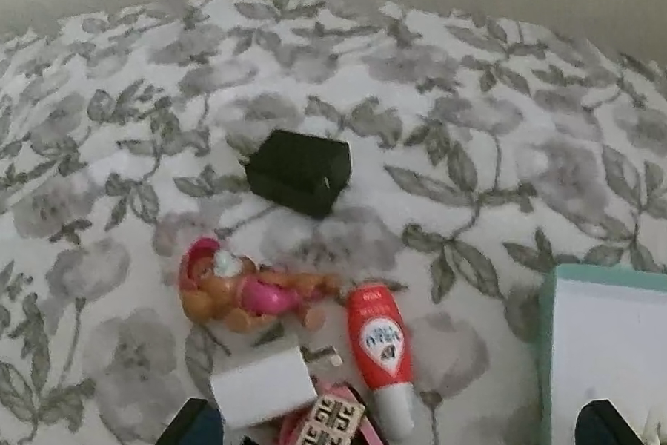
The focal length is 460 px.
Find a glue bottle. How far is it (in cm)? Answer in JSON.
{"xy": [379, 339], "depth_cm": 21.8}
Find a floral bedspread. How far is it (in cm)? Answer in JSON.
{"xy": [12, 259], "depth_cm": 24.3}
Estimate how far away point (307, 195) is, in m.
0.252
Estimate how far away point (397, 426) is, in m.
0.205
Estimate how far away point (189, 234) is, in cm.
26.0
